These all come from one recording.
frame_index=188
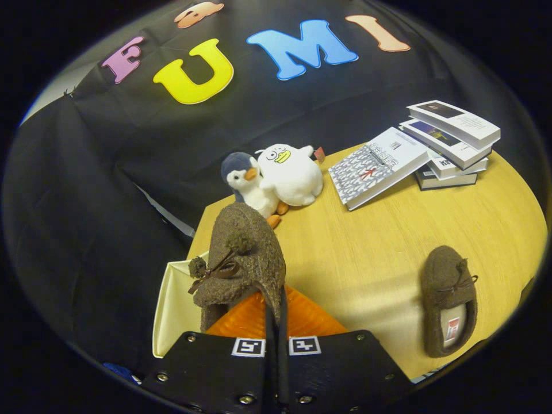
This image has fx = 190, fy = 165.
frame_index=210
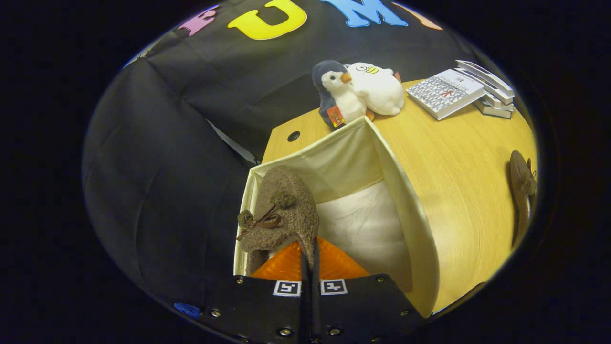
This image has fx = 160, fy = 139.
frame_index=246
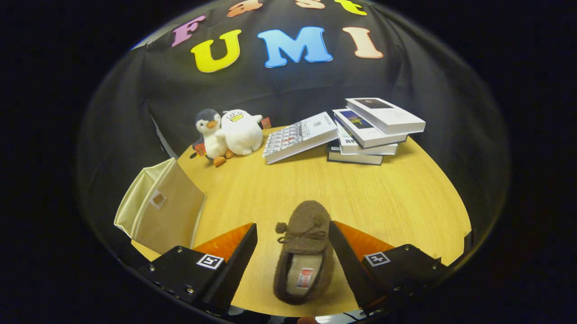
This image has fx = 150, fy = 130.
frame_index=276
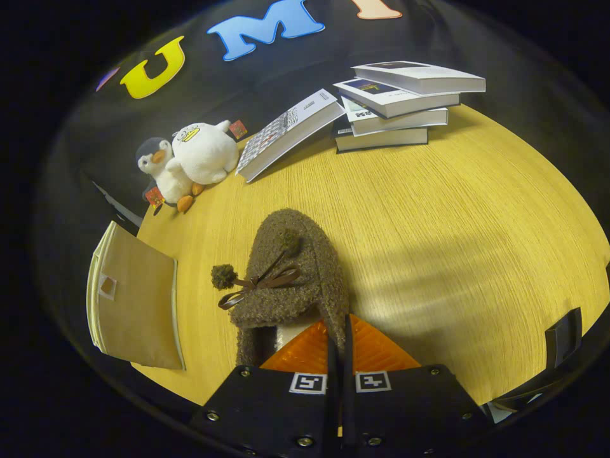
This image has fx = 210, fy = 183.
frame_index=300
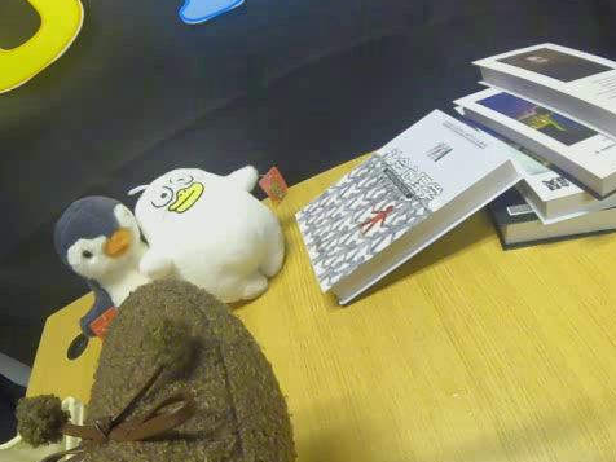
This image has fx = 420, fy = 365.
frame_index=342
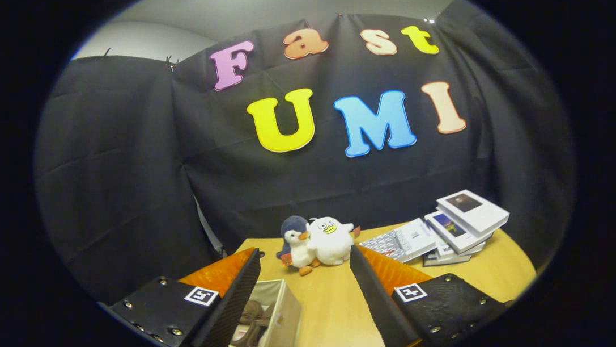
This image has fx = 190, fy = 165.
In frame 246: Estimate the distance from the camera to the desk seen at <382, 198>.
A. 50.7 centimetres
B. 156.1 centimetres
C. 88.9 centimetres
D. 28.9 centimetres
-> D. 28.9 centimetres
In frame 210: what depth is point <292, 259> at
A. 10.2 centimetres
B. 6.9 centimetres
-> A. 10.2 centimetres
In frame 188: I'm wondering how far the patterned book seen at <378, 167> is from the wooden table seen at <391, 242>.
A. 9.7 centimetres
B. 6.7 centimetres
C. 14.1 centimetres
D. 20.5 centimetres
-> D. 20.5 centimetres
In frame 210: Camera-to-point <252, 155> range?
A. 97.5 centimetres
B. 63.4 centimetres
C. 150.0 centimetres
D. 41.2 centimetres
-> A. 97.5 centimetres
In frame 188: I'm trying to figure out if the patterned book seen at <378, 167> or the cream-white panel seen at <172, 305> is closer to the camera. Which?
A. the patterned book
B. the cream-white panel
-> B. the cream-white panel
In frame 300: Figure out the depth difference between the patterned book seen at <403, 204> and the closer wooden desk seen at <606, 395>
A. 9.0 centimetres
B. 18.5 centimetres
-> B. 18.5 centimetres
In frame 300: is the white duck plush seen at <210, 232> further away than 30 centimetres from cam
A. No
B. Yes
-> B. Yes
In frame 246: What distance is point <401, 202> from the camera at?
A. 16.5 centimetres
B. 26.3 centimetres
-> B. 26.3 centimetres
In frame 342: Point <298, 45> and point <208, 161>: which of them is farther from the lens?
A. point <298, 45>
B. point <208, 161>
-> B. point <208, 161>
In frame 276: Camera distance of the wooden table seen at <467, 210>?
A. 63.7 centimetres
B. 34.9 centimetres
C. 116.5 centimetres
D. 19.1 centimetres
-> D. 19.1 centimetres
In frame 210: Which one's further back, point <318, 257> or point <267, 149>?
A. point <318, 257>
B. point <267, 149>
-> B. point <267, 149>
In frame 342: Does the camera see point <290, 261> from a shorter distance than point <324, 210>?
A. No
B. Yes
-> B. Yes
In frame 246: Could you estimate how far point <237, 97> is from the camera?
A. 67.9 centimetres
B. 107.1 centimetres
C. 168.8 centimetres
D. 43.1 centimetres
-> A. 67.9 centimetres
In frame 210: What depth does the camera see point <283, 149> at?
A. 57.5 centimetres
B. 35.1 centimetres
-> A. 57.5 centimetres
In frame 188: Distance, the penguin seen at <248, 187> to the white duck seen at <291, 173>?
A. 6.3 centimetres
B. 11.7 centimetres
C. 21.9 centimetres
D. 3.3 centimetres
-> B. 11.7 centimetres
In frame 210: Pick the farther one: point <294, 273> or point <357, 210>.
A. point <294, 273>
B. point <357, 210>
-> B. point <357, 210>
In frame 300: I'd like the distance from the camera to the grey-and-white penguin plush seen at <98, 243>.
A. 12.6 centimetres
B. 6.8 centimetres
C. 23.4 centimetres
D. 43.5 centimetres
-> D. 43.5 centimetres
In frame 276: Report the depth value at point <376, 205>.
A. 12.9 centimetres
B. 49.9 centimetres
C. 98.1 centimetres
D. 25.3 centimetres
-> D. 25.3 centimetres
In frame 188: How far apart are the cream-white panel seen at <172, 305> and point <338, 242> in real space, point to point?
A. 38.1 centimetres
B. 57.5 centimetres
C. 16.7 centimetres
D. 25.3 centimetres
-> A. 38.1 centimetres
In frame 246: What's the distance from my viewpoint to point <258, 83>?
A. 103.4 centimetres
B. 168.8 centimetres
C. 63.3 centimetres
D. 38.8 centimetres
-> C. 63.3 centimetres
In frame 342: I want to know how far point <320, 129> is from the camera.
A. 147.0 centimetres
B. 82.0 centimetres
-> B. 82.0 centimetres
